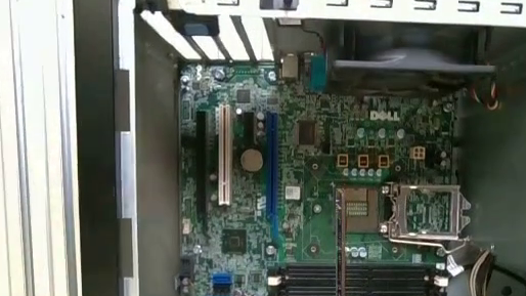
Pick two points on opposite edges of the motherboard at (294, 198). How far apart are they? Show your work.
True span ~ 24.5 cm
Edge pixels: (181, 199), (458, 197)
Apparent span = sqrt((458 - 181)**2 + (199 - 197)**2) = 277 px
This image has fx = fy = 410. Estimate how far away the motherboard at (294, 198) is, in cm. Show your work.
Depth = focal length * true span / apparent span = 410 * 24.5 / 277 = 36.3 cm
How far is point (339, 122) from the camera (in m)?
0.362
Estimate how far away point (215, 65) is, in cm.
35.4
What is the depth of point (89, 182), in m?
0.207
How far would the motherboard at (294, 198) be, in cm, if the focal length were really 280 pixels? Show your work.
Depth = focal length * true span / apparent span = 280 * 24.5 / 277 = 24.8 cm
